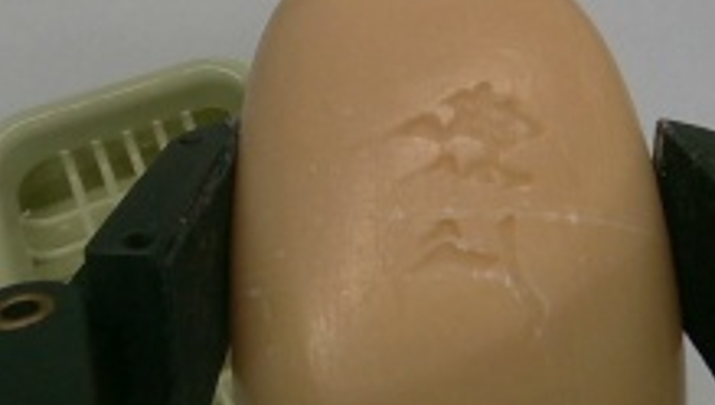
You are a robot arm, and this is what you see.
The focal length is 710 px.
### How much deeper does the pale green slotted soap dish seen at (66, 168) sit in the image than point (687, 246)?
4.5 in.

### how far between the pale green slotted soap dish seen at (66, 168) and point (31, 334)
5.8 in.

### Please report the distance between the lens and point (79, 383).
2.3 in.

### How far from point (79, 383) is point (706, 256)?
2.7 in.

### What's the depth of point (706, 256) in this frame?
3.3 in.

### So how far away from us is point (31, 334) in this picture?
2.6 in.

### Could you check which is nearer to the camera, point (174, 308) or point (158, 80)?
Point (174, 308).

